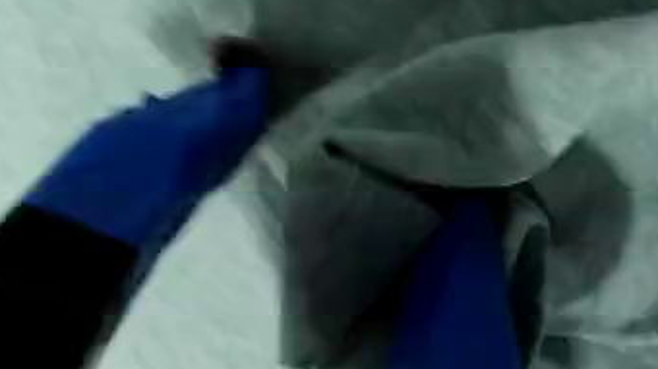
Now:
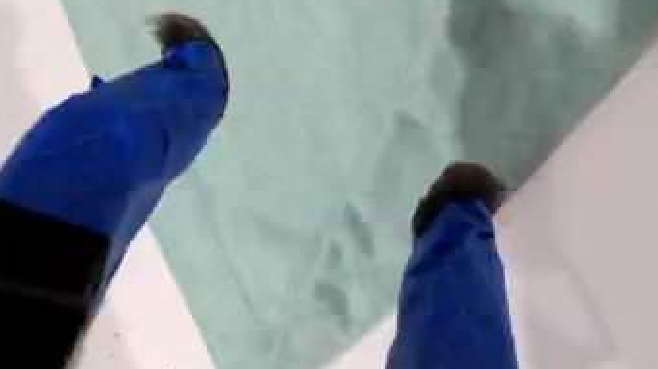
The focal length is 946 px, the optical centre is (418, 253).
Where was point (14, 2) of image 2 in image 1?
out of view
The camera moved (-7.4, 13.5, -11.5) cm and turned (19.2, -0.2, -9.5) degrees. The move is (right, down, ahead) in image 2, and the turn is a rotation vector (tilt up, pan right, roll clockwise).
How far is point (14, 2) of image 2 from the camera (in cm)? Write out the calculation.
Match in image 1: out of view, so can't triangulate
Depth by eye ~ 38.5 cm
